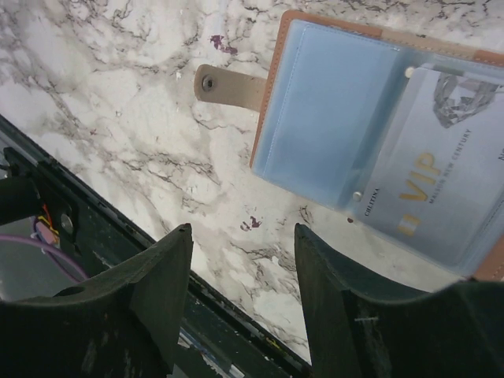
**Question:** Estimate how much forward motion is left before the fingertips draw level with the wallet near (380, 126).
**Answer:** 4.7 cm.

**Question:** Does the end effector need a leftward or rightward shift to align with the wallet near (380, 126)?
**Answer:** Right.

